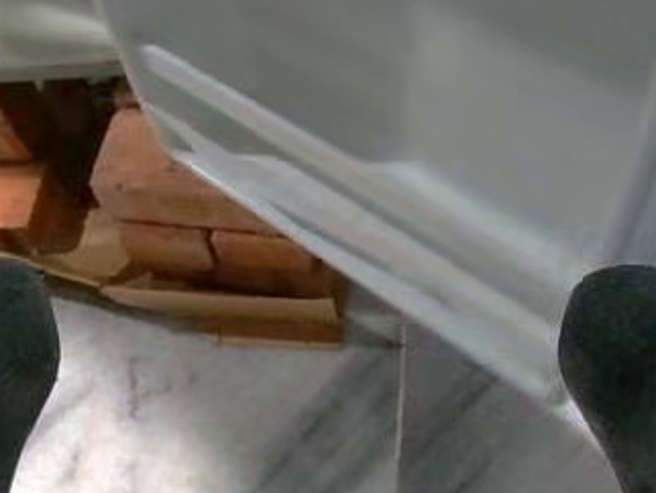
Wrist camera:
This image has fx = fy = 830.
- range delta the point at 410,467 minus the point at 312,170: 24.0 cm
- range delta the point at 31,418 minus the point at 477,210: -36.3 cm
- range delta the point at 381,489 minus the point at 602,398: 65.0 cm
